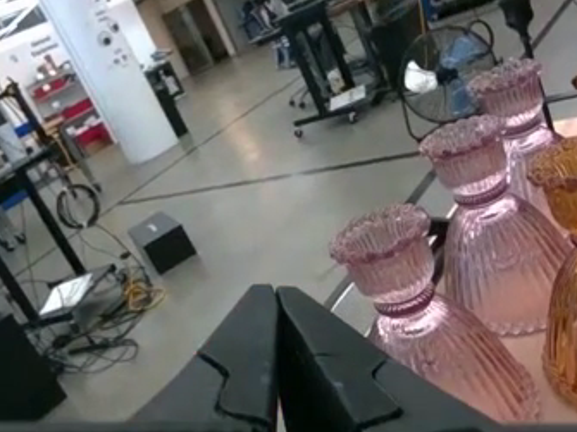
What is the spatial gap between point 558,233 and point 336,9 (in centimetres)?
368.4

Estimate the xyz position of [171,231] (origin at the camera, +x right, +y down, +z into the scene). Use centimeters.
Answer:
(-68.8, 9.0, 319.9)

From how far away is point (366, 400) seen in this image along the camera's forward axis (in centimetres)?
6.5

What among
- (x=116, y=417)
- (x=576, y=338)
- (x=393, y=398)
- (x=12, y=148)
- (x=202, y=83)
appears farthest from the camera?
(x=202, y=83)

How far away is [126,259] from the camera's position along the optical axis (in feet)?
11.21

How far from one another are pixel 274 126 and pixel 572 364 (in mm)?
4724

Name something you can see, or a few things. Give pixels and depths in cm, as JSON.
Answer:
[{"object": "pink holders", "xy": [479, 224], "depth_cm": 27.1}]

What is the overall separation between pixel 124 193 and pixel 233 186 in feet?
5.05

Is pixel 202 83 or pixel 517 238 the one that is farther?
pixel 202 83

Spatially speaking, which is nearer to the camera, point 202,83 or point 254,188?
point 254,188

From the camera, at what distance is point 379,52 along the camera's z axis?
362.8cm

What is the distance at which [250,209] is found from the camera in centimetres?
344.3

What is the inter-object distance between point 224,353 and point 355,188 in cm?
300.4

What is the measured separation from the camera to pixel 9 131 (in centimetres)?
293.0

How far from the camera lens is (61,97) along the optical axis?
5599mm

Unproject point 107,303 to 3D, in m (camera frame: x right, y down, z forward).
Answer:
(-1.002, 0.485, 2.992)

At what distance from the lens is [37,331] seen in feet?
9.35

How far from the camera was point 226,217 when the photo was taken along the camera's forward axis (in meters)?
3.47
